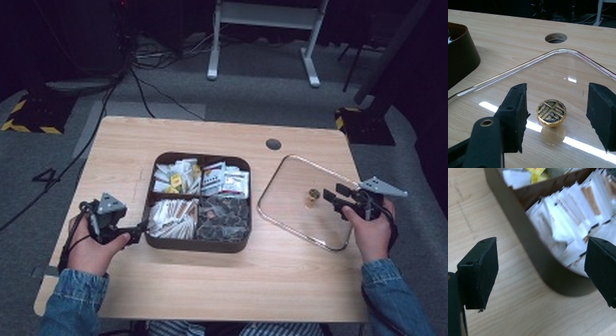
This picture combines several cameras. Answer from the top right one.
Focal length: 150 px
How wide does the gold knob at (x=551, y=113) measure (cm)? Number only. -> 3.3
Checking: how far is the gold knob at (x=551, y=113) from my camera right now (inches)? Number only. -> 6.4
